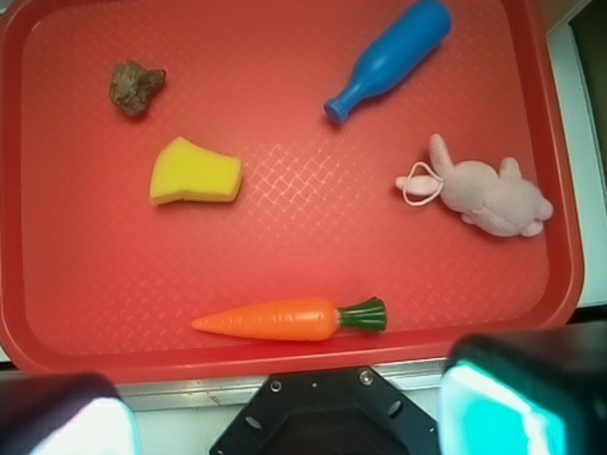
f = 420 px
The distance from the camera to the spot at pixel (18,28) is 32.5 centimetres.
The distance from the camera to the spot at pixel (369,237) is 31.9 centimetres.
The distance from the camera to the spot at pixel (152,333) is 30.5 centimetres.
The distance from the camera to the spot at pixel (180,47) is 33.2 centimetres.
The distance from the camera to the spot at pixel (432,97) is 33.5 centimetres.
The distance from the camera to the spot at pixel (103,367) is 29.1 centimetres.
